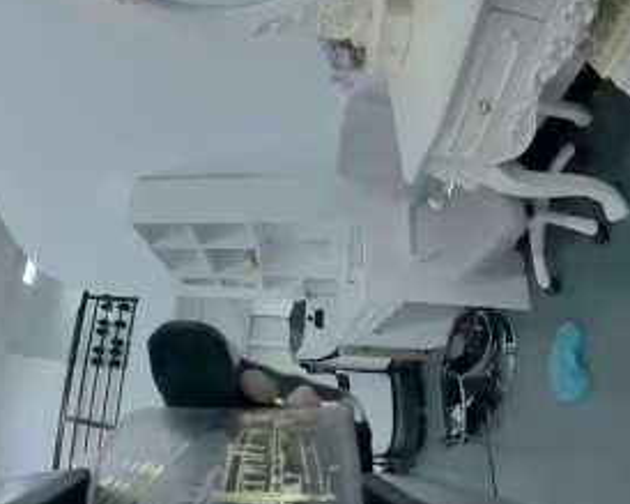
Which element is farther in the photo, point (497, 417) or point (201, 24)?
point (497, 417)

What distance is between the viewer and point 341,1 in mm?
861

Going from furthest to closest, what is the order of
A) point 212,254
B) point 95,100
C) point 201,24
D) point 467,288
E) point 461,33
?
point 212,254, point 467,288, point 95,100, point 201,24, point 461,33

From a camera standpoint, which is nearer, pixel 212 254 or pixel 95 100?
pixel 95 100

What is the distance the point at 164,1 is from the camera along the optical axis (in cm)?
83.1

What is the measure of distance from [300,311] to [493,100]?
2.221 meters

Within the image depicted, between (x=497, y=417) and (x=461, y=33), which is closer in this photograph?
(x=461, y=33)

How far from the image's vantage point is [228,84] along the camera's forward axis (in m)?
1.148

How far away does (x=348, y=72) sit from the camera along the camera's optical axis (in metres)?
1.030

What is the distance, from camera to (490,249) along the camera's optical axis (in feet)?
3.657

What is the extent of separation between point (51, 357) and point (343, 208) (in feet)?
12.186

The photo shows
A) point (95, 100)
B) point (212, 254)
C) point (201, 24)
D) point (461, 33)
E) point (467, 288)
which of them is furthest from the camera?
point (212, 254)

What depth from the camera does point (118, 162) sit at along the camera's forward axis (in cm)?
145.6

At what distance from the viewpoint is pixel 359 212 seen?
5.123 feet

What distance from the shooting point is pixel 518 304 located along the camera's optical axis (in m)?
1.428

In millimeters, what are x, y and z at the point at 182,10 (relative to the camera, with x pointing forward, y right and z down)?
(853, -322, -692)

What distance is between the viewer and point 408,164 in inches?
36.90

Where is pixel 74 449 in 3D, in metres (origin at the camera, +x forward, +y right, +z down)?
(2.654, -2.439, 2.063)

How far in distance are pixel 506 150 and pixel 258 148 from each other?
957mm

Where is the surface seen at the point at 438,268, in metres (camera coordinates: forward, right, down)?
(1.476, 0.509, 0.058)

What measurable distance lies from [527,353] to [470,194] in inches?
28.74

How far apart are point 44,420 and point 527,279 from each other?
438.8 centimetres

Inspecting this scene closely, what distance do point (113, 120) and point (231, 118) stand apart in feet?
1.576
